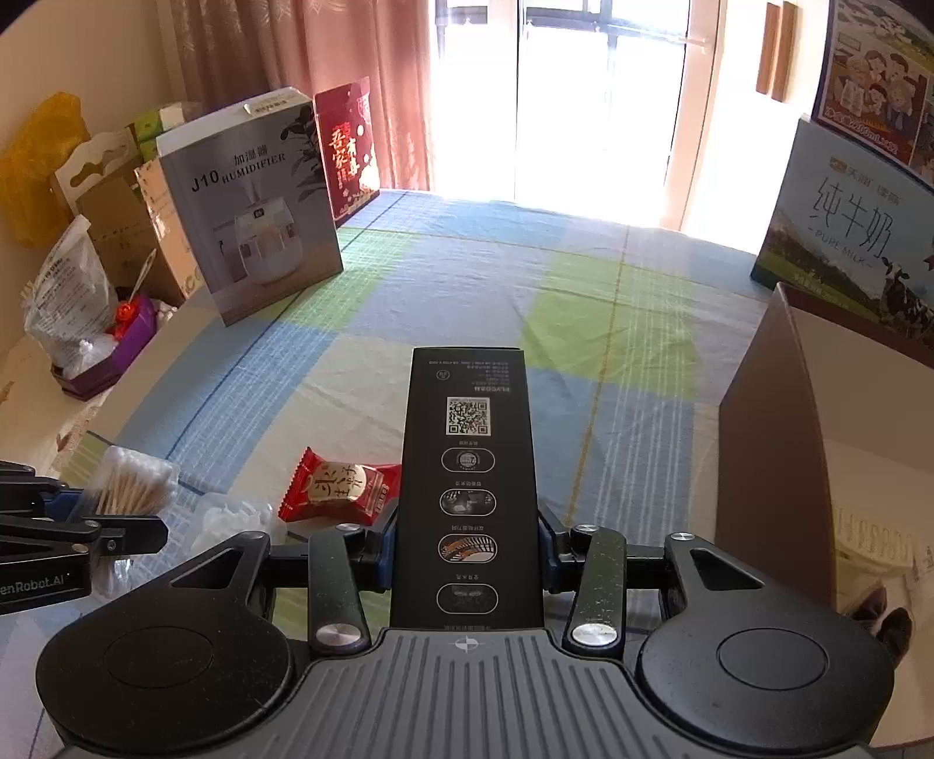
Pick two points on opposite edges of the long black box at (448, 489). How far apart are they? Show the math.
Real size: about 3.9 cm
Endpoints: (401, 489), (535, 489)
Size in the image = 535 - 401 = 134 px
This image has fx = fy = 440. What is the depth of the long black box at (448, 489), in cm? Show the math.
Distance from the camera = focal length * real size / size in the image = 440 * 3.9 / 134 = 12.8 cm
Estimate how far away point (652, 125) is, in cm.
117.5
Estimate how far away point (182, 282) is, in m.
0.923
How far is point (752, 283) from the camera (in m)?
0.409
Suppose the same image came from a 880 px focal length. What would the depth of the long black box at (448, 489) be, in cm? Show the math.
Distance from the camera = focal length * real size / size in the image = 880 * 3.9 / 134 = 25.6 cm
